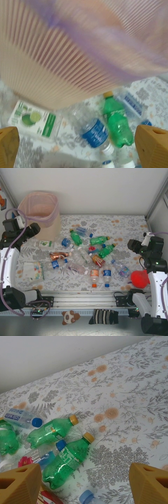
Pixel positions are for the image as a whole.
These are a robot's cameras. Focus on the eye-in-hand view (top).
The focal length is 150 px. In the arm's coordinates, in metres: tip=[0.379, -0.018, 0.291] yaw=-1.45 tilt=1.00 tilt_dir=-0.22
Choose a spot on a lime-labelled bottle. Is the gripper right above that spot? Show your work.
Lime-labelled bottle: at (32, 119)
Where the gripper would land: (18, 147)
Gap right in the image ~ 0.017 m
Gap up in the image ~ 0.053 m
Image right, in the arm's axes = (cos(yaw), sin(yaw)) = (cos(-1.45), sin(-1.45)) = (0.121, -0.993)
Image up, in the arm's axes = (-sin(yaw), cos(yaw)) = (0.993, 0.121)
Move = gap right * image right + gap up * image up = 0.017 * (0.121, -0.993) + 0.053 * (0.993, 0.121) = (0.055, -0.010) m
New position = tip + move = (0.379, -0.018) + (0.055, -0.010) = (0.434, -0.028) m
Distance to move = sqrt(0.055**2 + (-0.010)**2) = 0.056 m
Lined up (within 0.02 m)? 0.056 >= 0.02, so no
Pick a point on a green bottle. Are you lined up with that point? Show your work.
Green bottle: at (116, 119)
Where the gripper would land: (18, 147)
Gap right in the image ~ 0.242 m
Gap up in the image ~ 0.070 m
Image right, in the arm's axes = (cos(yaw), sin(yaw)) = (cos(-1.45), sin(-1.45)) = (0.121, -0.993)
Image up, in the arm's axes = (-sin(yaw), cos(yaw)) = (0.993, 0.121)
Move = gap right * image right + gap up * image up = 0.242 * (0.121, -0.993) + 0.070 * (0.993, 0.121) = (0.099, -0.232) m
New position = tip + move = (0.379, -0.018) + (0.099, -0.232) = (0.478, -0.250) m
Distance to move = sqrt(0.099**2 + (-0.232)**2) = 0.252 m
Lined up (within 0.02 m)? 0.252 >= 0.02, so no
